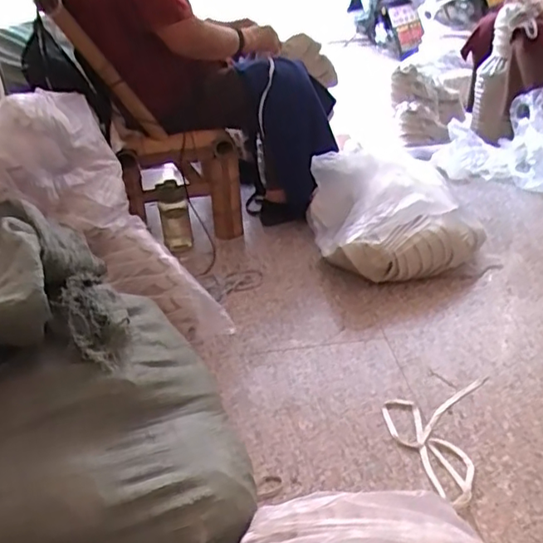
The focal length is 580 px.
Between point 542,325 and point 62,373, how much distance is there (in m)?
1.043

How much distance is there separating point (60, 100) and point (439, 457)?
893 mm

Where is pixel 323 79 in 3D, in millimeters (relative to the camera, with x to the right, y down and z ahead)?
(168, -622, 1878)

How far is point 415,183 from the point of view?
1534mm

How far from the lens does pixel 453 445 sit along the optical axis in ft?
3.343

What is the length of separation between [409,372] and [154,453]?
618mm

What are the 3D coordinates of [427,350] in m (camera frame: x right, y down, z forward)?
(0.333, 0.170, 1.242)

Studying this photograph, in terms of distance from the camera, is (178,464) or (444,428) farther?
(444,428)

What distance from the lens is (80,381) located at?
28.37 inches

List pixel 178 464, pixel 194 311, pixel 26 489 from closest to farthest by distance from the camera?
pixel 26 489 → pixel 178 464 → pixel 194 311

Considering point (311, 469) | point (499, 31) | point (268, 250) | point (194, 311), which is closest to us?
point (311, 469)

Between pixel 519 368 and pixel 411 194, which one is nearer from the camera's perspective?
pixel 519 368

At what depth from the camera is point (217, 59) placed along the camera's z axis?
1.462 meters

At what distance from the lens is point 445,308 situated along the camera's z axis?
4.522 feet

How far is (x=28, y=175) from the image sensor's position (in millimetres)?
926

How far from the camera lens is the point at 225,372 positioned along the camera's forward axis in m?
1.194

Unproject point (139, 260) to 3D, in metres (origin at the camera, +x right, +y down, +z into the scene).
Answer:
(-0.255, -0.022, 1.116)

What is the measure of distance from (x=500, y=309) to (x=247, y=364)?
0.615 metres

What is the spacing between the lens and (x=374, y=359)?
4.024 ft

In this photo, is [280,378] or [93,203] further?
[280,378]

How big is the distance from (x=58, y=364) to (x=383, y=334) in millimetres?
782

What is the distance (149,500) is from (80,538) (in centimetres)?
8.4

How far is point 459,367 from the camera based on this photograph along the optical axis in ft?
3.878
